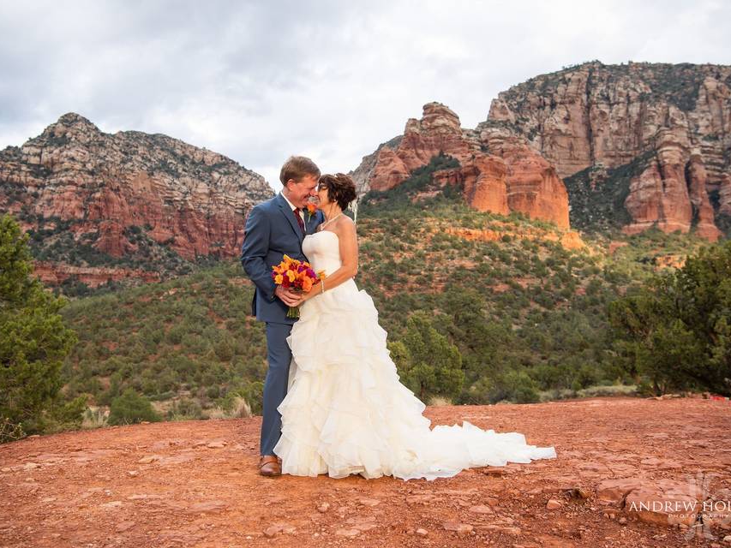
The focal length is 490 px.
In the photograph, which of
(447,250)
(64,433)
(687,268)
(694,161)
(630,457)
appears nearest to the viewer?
(630,457)

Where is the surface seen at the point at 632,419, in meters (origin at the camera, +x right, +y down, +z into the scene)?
(3.15, 1.71, 5.73)

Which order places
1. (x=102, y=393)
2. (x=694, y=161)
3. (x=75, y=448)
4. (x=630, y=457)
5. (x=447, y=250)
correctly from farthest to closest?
(x=694, y=161)
(x=447, y=250)
(x=102, y=393)
(x=75, y=448)
(x=630, y=457)

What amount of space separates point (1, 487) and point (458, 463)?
3.24m

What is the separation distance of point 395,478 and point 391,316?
2174 cm

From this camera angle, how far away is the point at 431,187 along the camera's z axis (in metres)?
52.0

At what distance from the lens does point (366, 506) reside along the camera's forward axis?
2930 mm

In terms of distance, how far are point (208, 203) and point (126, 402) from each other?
2628 inches

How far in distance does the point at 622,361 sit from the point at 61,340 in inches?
573

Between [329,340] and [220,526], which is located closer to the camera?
[220,526]

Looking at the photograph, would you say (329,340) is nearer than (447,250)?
Yes

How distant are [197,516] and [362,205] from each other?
50.9 meters

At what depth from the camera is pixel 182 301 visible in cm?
2840

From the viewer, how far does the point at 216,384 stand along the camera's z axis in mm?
17490

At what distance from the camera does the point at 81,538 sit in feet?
8.12

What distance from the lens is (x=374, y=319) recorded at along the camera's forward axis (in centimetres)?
403

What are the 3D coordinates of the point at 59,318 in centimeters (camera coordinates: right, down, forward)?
(-528, 76, 839)

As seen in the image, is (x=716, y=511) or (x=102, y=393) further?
(x=102, y=393)

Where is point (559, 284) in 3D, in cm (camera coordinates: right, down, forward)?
(1352, 75, 3389)

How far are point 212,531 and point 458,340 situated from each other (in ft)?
65.8

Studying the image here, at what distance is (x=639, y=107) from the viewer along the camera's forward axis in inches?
2944

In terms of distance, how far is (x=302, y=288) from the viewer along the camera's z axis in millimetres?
3725

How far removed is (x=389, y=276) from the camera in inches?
1227
